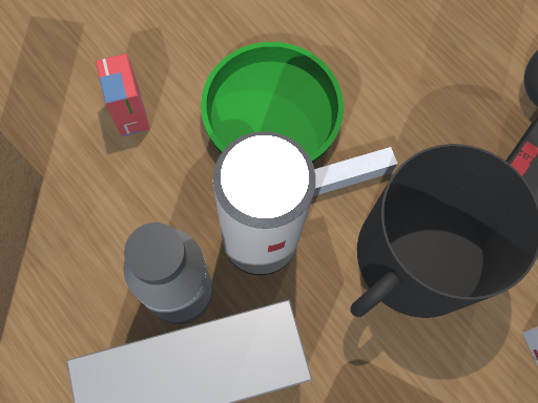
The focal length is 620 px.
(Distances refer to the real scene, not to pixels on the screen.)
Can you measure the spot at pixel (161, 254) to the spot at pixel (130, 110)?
about 0.155 metres
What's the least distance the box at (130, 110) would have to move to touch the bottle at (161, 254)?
about 0.102 metres
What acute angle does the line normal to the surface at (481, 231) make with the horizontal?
about 2°
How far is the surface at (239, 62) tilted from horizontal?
about 80°
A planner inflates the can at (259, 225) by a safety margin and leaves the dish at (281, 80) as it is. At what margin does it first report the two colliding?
about 0.019 metres
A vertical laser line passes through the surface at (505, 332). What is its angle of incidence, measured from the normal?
about 0°
